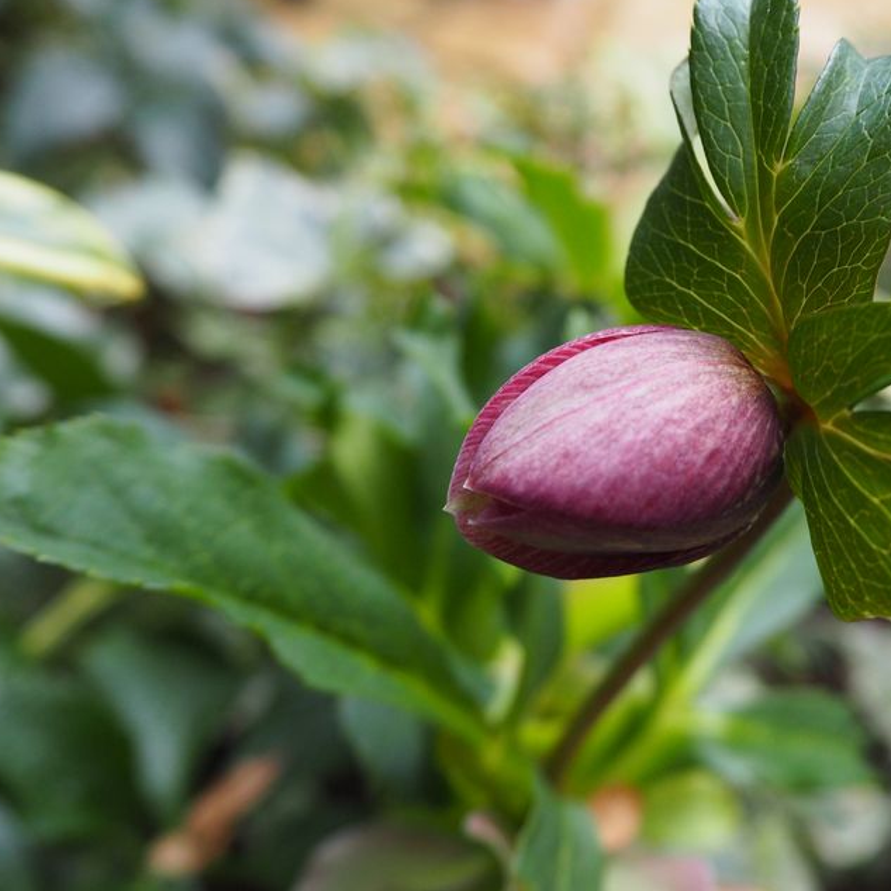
Which one is farther, camera-wise: the pink flower bud seen at (618, 456) or the green stem seen at (659, 636)? the green stem
How much distance lies between the pink flower bud seen at (618, 456) and the green leaf seen at (216, 555), point to point? No need to be exact. 63 millimeters
Which is closer: the green leaf seen at (216, 555), the spot at (38, 763)? the green leaf seen at (216, 555)
Work out how far the spot at (607, 776) is from the camera's viewpoint. No need to be exact. 223 millimeters
The spot at (483, 776) — depth? No need to be exact. 208 millimeters
What's the camera's distance to the spot at (404, 531)? No need to be exact. 226 millimeters
